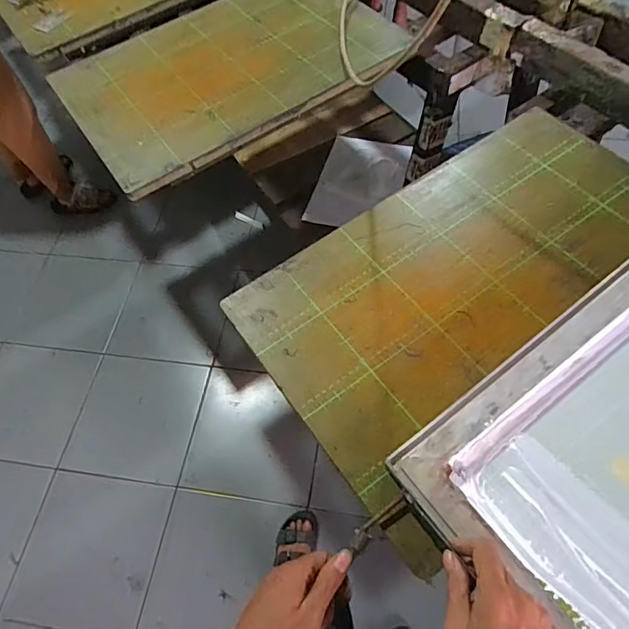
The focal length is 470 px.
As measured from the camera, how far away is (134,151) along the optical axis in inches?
32.28

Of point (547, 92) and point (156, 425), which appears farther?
point (156, 425)

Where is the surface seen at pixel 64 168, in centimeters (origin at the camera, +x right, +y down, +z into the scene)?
(-121.4, -70.7, 228.4)

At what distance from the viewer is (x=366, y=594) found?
1.244 meters

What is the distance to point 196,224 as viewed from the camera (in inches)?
83.54

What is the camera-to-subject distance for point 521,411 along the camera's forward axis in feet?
1.677

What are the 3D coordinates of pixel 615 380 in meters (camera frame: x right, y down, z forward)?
(0.333, 0.073, 0.515)

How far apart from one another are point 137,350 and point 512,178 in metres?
1.597

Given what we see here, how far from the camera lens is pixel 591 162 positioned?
2.343 feet

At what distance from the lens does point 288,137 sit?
1965 millimetres

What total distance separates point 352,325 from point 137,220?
1785 millimetres

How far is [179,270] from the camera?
2.039 metres

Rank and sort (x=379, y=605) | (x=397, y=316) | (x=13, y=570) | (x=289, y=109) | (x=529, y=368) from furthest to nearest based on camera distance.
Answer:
(x=13, y=570) → (x=379, y=605) → (x=289, y=109) → (x=397, y=316) → (x=529, y=368)

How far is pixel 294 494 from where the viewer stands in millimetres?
1433

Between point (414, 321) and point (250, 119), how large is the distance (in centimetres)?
49.7

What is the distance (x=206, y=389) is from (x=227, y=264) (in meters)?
0.592

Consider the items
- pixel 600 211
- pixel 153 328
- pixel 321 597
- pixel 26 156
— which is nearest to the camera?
pixel 321 597

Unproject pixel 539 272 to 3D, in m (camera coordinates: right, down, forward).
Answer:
(0.297, -0.055, 0.616)

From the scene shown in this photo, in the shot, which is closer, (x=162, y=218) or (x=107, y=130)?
(x=107, y=130)

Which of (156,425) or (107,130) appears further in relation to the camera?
(156,425)

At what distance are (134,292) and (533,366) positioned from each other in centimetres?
179.9

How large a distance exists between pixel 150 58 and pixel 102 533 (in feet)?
4.380

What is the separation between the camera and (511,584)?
0.365m
